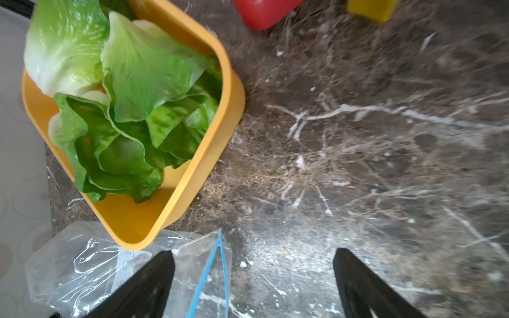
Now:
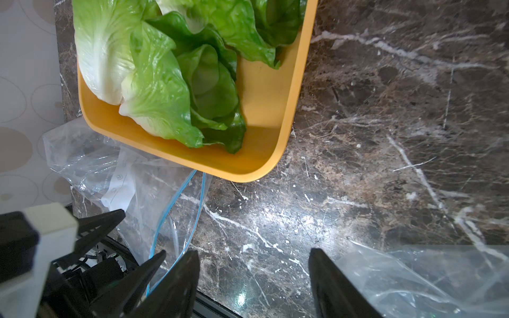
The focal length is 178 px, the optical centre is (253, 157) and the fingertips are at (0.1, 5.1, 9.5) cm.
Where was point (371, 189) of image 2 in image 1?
[440, 271]
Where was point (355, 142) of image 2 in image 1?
[406, 217]
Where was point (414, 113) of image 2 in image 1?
[469, 179]
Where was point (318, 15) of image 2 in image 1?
[332, 89]
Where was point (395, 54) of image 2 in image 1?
[429, 121]
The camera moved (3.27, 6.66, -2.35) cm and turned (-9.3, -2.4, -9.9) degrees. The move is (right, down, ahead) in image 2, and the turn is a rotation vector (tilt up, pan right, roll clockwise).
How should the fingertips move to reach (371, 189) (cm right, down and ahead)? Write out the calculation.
Match in image 1: (440, 271)
Lens distortion: small
Corrected for the turn = (440, 271) rotated by (9.3, 2.4, 9.9) degrees = (418, 266)
Shift in y = 266 − 189 = 77 px
Pixels from centre = 266 − 157 = 109 px
Depth = (focal length × move down − pixels from centre × move ahead) ÷ shift = (178 × 6.66 − 109 × (-2.35)) ÷ 77 = (1185.48 − (-256.15)) ÷ 77 = 1441.63 ÷ 77 = 18.7 cm
Right of the camera ≈ 12.3 cm
Down from the camera ≈ 3.1 cm
Offset = (right, down, depth) − fingertips = (12.3, 3.1, 18.7) − (0.1, 5.1, 9.5) = (12.2, -2.0, 9.2) cm
Would the fingertips close on that exact spot? no
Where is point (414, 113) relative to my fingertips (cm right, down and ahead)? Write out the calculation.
Match in image 1: (469, 179)
Lens distortion: small
Corrected for the turn = (469, 179) rotated by (9.3, 2.4, 9.9) degrees = (478, 189)
Shift in y = 189 − 113 = 76 px
Pixels from centre = 189 − 157 = 32 px
Depth = (focal length × move down − pixels from centre × move ahead) ÷ shift = (178 × 6.66 − 32 × (-2.35)) ÷ 76 = (1185.48 − (-75.2)) ÷ 76 = 1260.68 ÷ 76 = 16.6 cm
Right of the camera ≈ 15.0 cm
Down from the camera ≈ -3.9 cm
Offset = (right, down, depth) − fingertips = (15.0, -3.9, 16.6) − (0.1, 5.1, 9.5) = (14.9, -9.0, 7.1) cm
Would the fingertips close on that exact spot? no
